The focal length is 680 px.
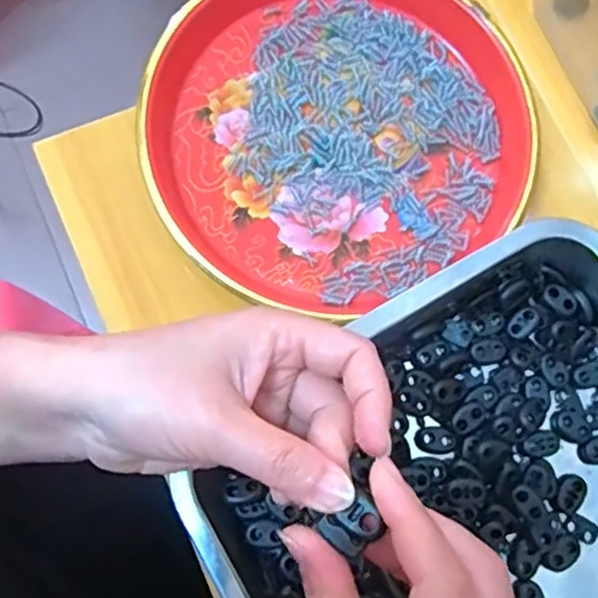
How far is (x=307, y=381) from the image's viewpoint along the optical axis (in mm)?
269

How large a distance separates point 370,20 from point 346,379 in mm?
270

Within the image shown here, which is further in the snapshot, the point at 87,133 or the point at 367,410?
the point at 87,133

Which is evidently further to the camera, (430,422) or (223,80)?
(223,80)

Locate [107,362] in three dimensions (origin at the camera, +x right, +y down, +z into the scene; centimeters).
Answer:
(-6.8, 2.3, 24.2)

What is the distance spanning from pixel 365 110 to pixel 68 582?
32.4cm

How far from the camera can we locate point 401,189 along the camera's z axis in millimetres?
405

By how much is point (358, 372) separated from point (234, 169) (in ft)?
0.62

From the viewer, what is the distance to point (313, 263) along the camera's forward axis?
0.39m

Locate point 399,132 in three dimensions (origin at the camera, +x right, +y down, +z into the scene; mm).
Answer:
(61, -101, 413)

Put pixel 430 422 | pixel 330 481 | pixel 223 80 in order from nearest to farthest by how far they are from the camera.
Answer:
1. pixel 330 481
2. pixel 430 422
3. pixel 223 80

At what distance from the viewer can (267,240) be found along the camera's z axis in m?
0.39

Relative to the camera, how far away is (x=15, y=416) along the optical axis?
255mm

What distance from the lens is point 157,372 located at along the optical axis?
239 mm

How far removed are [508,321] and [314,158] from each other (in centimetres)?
14.7

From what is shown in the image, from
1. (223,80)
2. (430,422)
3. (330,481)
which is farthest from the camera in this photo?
(223,80)

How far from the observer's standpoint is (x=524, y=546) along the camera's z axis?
365mm

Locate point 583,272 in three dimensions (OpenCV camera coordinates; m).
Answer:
(0.164, -0.015, 0.391)

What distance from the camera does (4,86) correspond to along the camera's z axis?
0.96 meters

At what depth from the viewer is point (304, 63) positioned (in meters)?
0.42

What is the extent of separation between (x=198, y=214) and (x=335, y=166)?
0.279 feet

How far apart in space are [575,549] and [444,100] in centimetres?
27.0
